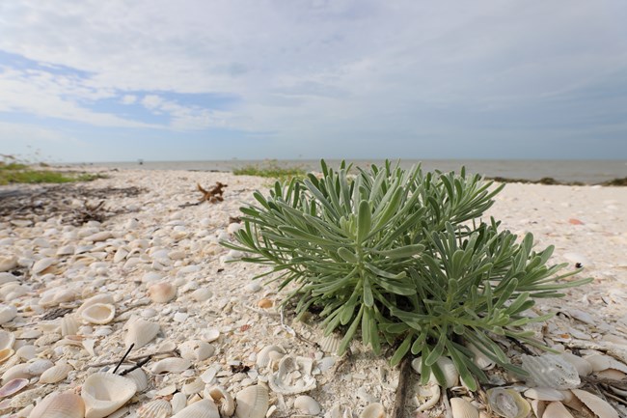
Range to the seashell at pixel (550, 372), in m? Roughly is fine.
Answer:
Approximately 0.39 m.
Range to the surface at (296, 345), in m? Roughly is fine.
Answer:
Approximately 0.46 m.
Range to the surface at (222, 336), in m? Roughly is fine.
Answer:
Approximately 0.48 m.
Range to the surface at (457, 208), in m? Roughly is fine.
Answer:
Approximately 0.44 m.
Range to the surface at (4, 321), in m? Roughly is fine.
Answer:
Approximately 0.54 m.
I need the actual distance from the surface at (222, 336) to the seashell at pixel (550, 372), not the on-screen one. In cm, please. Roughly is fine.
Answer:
Approximately 34 cm.
